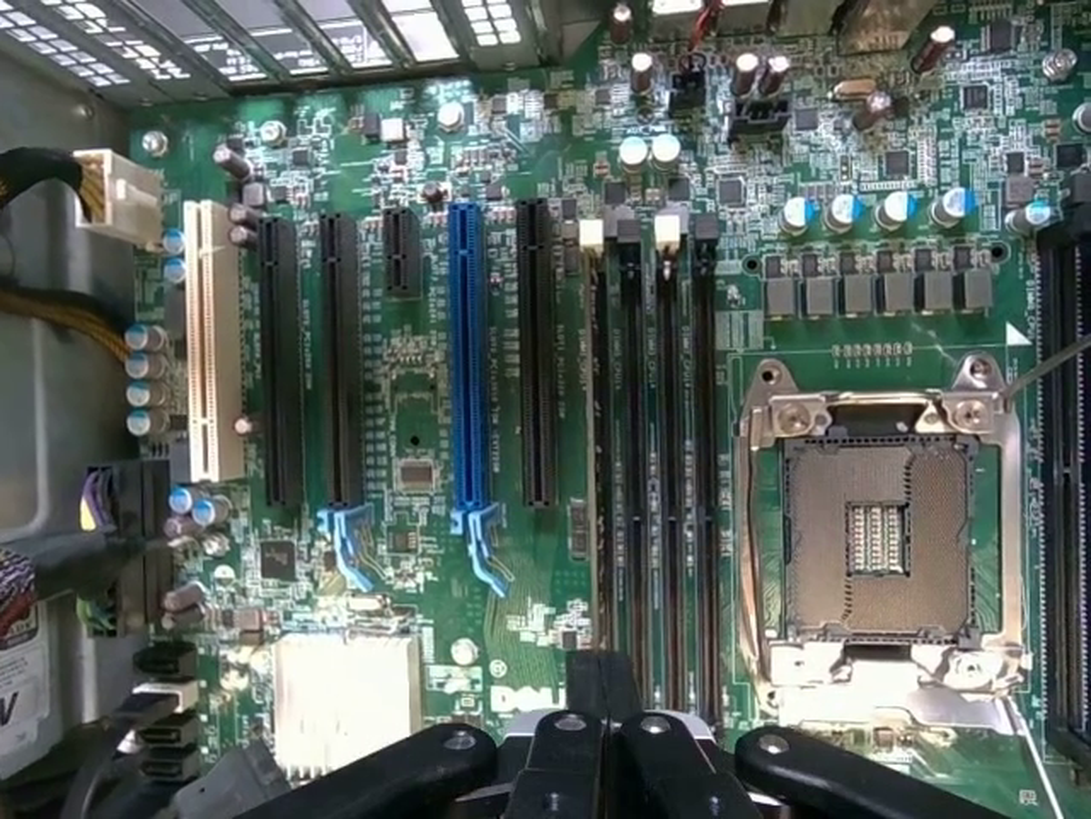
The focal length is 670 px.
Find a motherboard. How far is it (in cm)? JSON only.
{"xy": [626, 348], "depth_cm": 19.8}
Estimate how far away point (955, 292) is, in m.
0.185
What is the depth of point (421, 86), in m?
0.208
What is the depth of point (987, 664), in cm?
18.3
